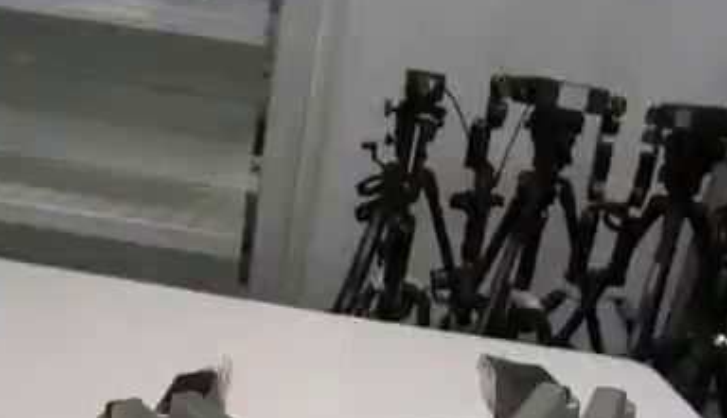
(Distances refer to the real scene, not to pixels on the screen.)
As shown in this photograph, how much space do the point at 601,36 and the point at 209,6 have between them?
3.073 feet

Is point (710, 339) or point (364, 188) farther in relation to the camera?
point (364, 188)

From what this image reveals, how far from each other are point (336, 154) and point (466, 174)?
33.0 cm

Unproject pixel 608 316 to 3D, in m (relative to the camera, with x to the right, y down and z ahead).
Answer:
(0.564, 0.249, 1.443)

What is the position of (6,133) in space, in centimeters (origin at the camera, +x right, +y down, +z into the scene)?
(-82.9, -17.5, 143.6)

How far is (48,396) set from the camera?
1.331 ft

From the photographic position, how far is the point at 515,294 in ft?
4.12

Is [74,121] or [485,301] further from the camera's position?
[74,121]

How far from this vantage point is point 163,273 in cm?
145.3

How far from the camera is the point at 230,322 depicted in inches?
22.49

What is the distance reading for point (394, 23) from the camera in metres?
1.55

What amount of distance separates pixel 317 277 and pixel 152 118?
563mm

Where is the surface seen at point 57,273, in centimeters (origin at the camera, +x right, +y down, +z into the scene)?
(-30.9, 6.5, 62.0)

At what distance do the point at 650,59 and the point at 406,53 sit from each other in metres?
0.60

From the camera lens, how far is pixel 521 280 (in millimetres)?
1263

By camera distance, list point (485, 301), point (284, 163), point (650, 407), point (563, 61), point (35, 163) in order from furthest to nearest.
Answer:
1. point (563, 61)
2. point (35, 163)
3. point (485, 301)
4. point (284, 163)
5. point (650, 407)

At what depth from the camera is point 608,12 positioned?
1559mm

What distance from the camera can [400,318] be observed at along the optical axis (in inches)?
44.44

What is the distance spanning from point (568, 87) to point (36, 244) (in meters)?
1.22

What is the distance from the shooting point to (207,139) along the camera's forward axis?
4.653 feet

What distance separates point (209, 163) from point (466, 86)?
0.66 m

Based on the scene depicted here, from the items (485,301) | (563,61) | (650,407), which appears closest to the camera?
(650,407)

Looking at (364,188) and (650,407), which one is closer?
(650,407)
